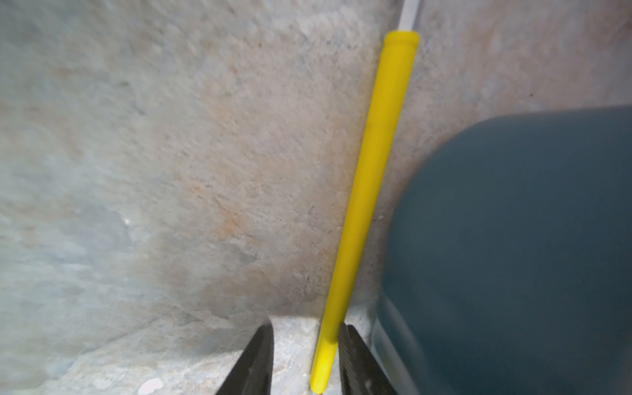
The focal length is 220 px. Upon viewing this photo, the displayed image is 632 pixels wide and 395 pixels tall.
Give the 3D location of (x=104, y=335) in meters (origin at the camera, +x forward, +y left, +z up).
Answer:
(0.075, 0.070, -0.042)

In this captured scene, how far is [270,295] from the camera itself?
3.41 inches

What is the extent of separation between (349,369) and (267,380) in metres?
0.033

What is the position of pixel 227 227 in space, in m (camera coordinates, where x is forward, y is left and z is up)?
(0.072, 0.027, -0.008)

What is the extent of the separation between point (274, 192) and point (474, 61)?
0.078 metres

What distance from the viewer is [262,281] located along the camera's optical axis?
0.083m

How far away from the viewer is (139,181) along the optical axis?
61 mm

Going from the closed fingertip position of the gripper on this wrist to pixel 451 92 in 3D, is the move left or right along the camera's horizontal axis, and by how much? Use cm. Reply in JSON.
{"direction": "right", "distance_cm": 4.8}

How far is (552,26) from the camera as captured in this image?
3.00 inches

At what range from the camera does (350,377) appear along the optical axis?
72mm

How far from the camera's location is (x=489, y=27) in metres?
0.070

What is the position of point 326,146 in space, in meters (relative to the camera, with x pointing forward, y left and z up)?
(0.071, -0.005, 0.017)

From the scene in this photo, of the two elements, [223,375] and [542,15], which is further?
[223,375]

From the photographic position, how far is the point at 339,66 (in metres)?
0.063

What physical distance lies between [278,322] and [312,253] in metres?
0.033

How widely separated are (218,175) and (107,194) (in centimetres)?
2.9

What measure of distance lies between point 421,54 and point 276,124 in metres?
0.049

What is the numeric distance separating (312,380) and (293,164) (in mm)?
97

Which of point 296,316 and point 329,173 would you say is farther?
point 296,316

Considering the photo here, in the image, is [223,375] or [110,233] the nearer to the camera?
[110,233]

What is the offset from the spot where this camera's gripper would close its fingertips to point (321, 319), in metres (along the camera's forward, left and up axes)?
(0.004, -0.005, 0.001)

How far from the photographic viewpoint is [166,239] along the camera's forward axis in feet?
0.225

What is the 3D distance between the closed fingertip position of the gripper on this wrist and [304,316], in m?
0.005

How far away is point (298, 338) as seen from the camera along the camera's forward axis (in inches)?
3.94
